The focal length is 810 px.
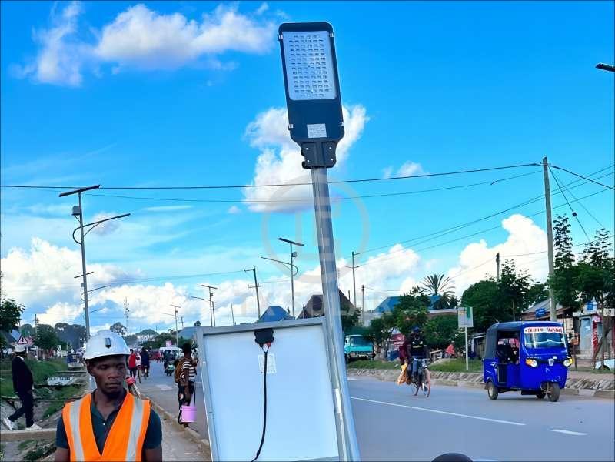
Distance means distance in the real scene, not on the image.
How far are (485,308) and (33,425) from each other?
54.9 feet

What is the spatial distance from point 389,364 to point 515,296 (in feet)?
42.9

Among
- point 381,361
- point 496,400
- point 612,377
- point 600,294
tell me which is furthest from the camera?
point 381,361

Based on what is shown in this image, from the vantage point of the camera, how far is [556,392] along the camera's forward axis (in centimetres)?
1517

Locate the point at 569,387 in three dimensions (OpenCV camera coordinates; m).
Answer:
(5.17, 3.09, 15.97)

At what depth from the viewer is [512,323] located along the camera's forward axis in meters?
17.3

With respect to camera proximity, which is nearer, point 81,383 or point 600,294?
point 600,294

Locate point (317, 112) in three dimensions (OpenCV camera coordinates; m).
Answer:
(0.06, -0.64, 4.39)

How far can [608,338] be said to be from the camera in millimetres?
23375

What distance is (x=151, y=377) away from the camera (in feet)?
150

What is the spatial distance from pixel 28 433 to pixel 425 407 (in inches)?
310

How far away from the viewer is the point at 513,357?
16.9 meters

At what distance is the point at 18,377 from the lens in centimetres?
1471

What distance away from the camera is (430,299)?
5300 centimetres

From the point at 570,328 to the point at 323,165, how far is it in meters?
33.7

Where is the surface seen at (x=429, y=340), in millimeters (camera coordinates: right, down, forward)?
(5672, 5099, 37625)

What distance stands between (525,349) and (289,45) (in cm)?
1340

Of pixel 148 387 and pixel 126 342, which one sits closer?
pixel 126 342

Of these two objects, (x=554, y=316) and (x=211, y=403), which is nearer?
(x=211, y=403)

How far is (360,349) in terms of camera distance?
48562mm

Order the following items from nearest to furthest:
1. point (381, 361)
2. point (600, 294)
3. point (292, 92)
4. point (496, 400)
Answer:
point (292, 92) → point (496, 400) → point (600, 294) → point (381, 361)

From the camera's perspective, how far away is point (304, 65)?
14.7 feet

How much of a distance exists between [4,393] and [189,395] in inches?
814
